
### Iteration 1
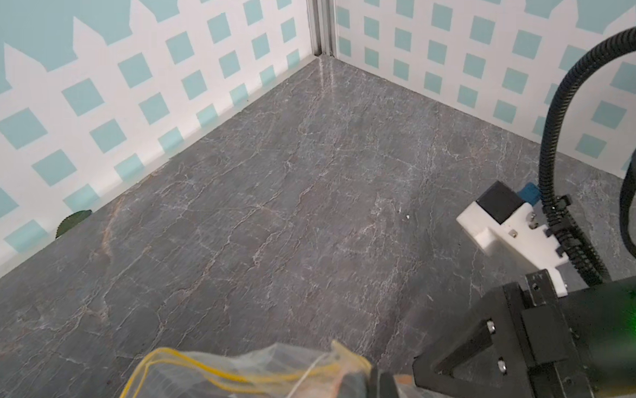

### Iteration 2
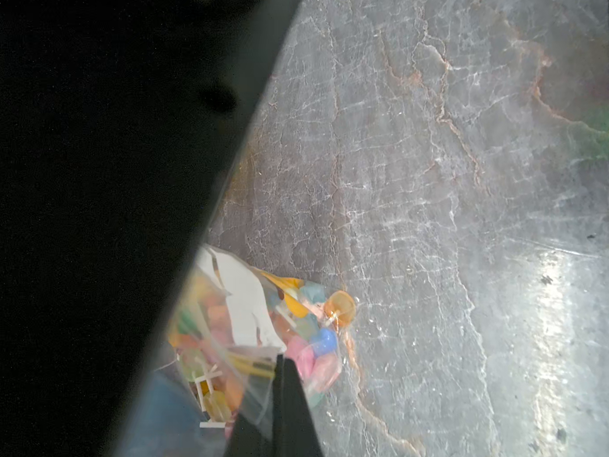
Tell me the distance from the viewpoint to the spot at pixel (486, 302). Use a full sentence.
The camera is separated from the spot at pixel (486, 302) by 22.2 centimetres.
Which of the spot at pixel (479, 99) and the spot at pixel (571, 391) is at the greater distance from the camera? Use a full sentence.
Between the spot at pixel (479, 99) and the spot at pixel (571, 391), the one lying at greater depth is the spot at pixel (479, 99).
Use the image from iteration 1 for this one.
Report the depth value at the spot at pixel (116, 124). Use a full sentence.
The z-distance from the camera to the spot at pixel (116, 124) is 46.0 centimetres.
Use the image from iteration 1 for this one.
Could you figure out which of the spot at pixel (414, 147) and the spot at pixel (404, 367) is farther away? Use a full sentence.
Seen from the camera, of the spot at pixel (414, 147) and the spot at pixel (404, 367) the further one is the spot at pixel (414, 147).
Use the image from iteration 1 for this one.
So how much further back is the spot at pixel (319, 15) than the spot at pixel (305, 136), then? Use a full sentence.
With the spot at pixel (305, 136) set to zero depth, the spot at pixel (319, 15) sits at 11.3 centimetres.
